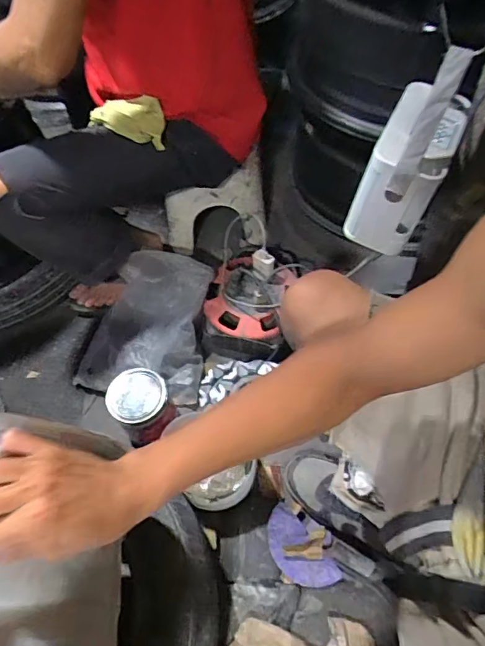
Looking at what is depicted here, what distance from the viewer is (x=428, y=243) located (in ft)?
2.675

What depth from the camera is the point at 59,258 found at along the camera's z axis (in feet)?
2.812

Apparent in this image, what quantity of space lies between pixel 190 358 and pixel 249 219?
35.2cm

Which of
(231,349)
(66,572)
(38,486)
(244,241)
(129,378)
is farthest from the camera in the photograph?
(244,241)

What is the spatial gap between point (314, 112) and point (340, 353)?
70.7cm

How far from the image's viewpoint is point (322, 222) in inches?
44.14

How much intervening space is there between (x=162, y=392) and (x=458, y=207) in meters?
0.545

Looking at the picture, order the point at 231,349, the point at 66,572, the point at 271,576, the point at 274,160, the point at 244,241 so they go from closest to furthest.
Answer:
the point at 66,572
the point at 271,576
the point at 231,349
the point at 244,241
the point at 274,160

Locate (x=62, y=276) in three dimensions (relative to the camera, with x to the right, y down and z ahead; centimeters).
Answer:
(-37.8, -9.9, 100.5)

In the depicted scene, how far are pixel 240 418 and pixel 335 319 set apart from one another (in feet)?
0.695

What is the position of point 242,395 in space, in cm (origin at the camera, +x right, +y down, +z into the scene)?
(0.0, 6.7, 44.2)

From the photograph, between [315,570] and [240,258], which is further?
[240,258]

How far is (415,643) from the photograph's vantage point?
51.6 centimetres

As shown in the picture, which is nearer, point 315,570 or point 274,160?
point 315,570

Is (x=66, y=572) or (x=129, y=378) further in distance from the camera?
(x=129, y=378)

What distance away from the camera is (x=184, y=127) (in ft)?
2.643

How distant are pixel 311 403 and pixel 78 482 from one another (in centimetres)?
20.9

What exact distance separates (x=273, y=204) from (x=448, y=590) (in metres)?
0.902

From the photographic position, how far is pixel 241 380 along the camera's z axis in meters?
0.907

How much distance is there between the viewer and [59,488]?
37.4cm

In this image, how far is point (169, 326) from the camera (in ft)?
3.090

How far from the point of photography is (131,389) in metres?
0.823

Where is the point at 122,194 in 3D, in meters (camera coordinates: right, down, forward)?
(-0.223, -0.238, 0.886)
